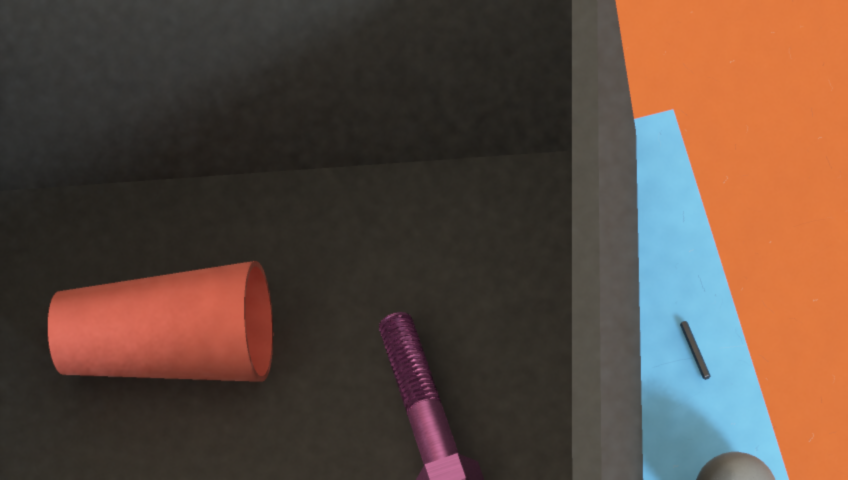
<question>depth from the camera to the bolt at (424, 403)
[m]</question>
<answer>1.20</answer>
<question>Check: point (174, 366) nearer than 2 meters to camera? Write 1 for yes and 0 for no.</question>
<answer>1</answer>
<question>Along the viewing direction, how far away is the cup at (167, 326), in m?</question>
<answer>1.22</answer>
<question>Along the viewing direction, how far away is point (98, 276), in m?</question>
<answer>1.31</answer>
